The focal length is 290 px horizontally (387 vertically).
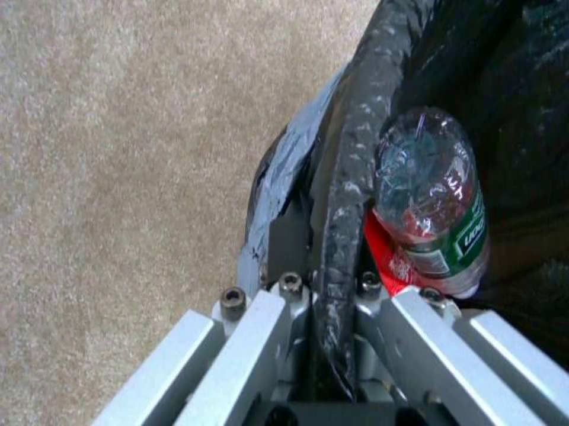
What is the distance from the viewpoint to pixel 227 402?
0.190 ft

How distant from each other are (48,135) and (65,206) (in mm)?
55

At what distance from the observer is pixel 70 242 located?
0.924 ft

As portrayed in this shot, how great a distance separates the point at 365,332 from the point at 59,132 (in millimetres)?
328

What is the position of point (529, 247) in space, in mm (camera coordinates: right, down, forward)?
(172, 19, 202)

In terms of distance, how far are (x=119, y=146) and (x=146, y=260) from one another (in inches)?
3.71

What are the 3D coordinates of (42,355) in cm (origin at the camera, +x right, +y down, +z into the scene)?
(-22.8, 10.2, 27.0)

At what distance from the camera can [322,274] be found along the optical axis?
85mm

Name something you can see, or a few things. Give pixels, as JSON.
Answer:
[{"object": "clear crushed bottle", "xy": [435, 190]}]

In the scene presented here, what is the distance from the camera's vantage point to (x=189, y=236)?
317 millimetres

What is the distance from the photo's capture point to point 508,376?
0.219 feet

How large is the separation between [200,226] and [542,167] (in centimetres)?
29.6

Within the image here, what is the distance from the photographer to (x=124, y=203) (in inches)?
11.77

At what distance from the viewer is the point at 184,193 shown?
0.319m

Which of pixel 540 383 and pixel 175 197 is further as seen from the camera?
pixel 175 197

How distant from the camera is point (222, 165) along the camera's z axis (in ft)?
1.096

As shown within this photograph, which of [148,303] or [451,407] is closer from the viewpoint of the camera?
[451,407]
